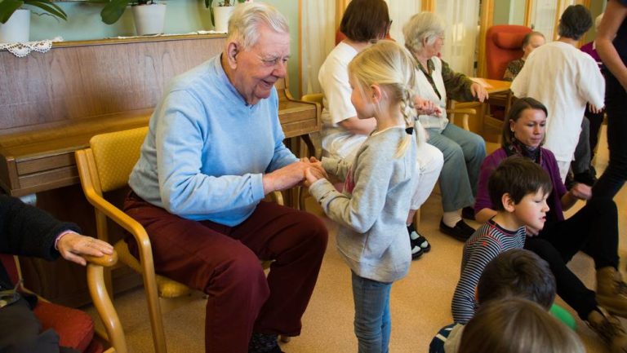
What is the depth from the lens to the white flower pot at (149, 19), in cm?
233.6
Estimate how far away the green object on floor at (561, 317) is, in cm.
189.2
